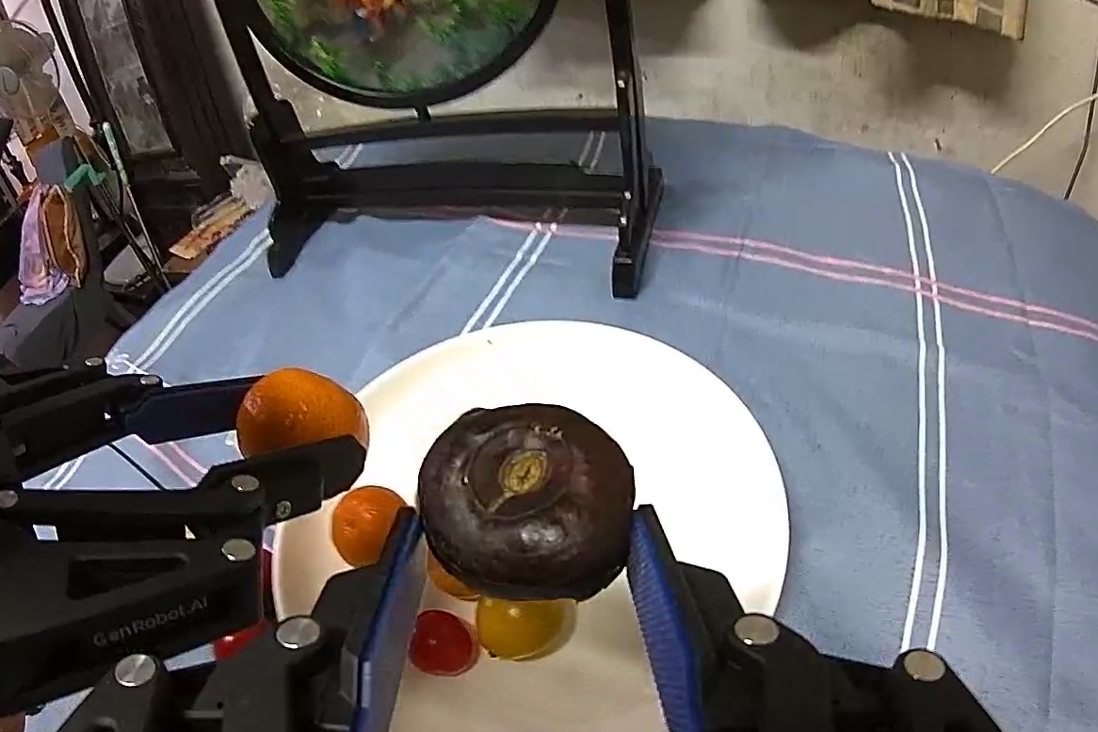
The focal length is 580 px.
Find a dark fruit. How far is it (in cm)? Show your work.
Pixel: (524, 493)
Edge pixels: (418, 502), (633, 502)
Span in the image = 633 − 418 = 215 px
Real span ≈ 4.3 cm
Depth = focal length × real span / span in the image = 580 × 4.3 / 215 = 11.6 cm
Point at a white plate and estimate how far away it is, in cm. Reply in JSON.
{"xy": [572, 714], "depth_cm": 21.8}
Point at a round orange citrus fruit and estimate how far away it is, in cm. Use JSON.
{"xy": [289, 408], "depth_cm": 16.2}
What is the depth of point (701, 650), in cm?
7.3
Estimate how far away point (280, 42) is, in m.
0.406
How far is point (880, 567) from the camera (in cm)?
22.9
